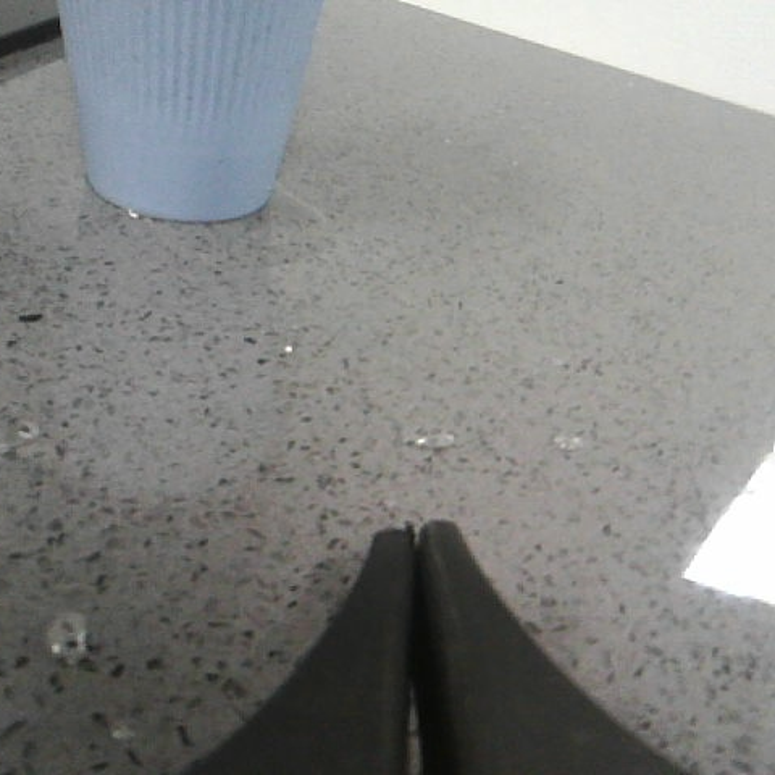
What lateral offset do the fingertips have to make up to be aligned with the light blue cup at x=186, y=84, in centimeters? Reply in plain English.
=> Laterally, the light blue cup at x=186, y=84 lies away from the gripper tips by 5.9cm left.
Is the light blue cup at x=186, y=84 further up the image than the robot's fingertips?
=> Yes.
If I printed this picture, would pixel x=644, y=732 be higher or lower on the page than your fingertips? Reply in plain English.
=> In the picture, pixel x=644, y=732 appears lower than the fingertips.
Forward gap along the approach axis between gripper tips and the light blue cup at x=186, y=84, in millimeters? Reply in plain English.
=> The along-axis distance from the fingertips to the light blue cup at x=186, y=84 works out to 118mm.
